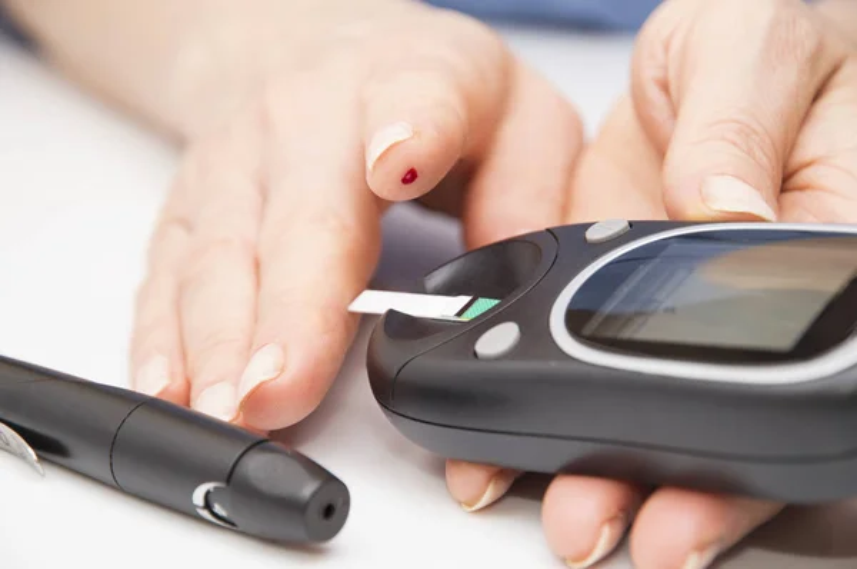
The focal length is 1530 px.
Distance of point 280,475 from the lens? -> 22.9 cm
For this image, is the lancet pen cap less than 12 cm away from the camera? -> no
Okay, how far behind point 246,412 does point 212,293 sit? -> 4.4 cm
